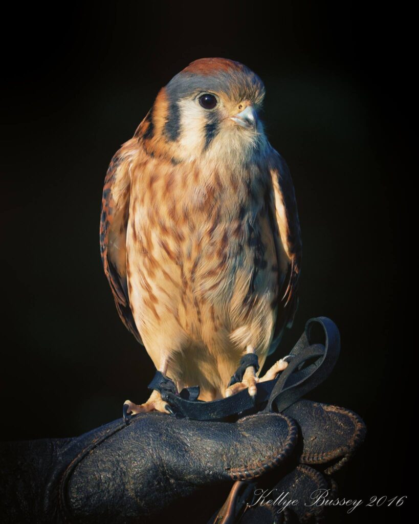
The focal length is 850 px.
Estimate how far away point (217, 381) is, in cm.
44.7
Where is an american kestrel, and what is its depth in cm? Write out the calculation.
Pixel: (202, 231)
Edges: (202, 61), (202, 398)
Apparent size = 398 − 61 = 337 px
Real size ≈ 16.0 cm
Depth = focal length × real size ÷ apparent size = 850 × 16.0 ÷ 337 = 40.4 cm
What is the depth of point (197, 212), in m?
0.390
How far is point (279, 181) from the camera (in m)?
0.406
